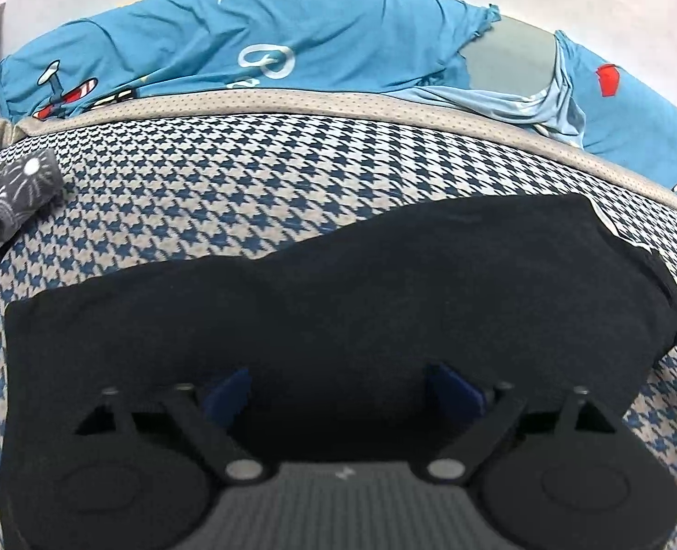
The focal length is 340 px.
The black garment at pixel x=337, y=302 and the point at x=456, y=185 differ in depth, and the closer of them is the black garment at pixel x=337, y=302.
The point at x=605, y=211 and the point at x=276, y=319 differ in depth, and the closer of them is the point at x=276, y=319.
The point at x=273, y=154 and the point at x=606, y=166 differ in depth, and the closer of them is the point at x=273, y=154.
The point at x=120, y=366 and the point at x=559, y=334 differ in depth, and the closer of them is the point at x=120, y=366.
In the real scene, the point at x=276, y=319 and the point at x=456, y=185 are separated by 21 centimeters, point to point.
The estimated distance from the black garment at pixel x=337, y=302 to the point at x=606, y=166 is 46 centimeters.
